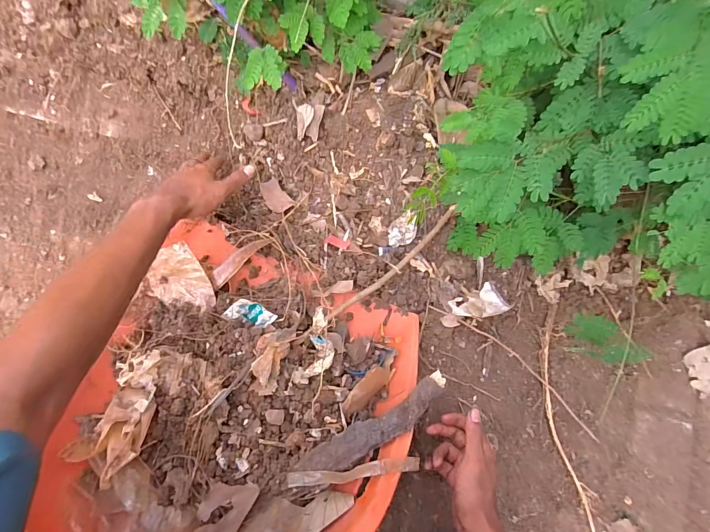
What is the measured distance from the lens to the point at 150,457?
0.426m

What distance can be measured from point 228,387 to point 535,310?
18.22 inches

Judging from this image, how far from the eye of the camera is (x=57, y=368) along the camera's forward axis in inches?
10.66

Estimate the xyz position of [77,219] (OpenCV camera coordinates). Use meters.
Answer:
(-0.425, -0.072, 0.573)

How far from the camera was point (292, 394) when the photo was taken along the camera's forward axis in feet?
1.542

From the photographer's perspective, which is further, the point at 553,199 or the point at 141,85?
the point at 141,85

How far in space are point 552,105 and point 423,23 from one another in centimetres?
29.5

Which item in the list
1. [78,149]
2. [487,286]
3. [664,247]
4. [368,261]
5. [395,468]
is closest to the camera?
[664,247]

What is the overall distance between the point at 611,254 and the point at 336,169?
44.8 cm

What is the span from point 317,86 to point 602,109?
0.387 m

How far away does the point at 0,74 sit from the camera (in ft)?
1.960

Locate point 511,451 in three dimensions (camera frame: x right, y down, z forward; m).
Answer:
(0.229, 0.272, 0.548)

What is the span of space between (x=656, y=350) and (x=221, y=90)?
2.682 feet

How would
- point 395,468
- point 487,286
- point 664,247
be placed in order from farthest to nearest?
point 487,286, point 395,468, point 664,247

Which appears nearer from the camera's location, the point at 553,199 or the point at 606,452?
the point at 553,199

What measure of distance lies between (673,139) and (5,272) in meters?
0.817

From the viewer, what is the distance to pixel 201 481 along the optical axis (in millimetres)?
415

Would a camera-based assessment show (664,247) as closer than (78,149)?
Yes

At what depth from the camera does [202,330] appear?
1.581 ft

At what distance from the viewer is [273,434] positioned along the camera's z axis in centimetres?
44.9

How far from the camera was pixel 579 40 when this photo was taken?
0.371 meters

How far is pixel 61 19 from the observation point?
2.005 ft

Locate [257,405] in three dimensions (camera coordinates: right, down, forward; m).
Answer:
(-0.118, 0.169, 0.452)
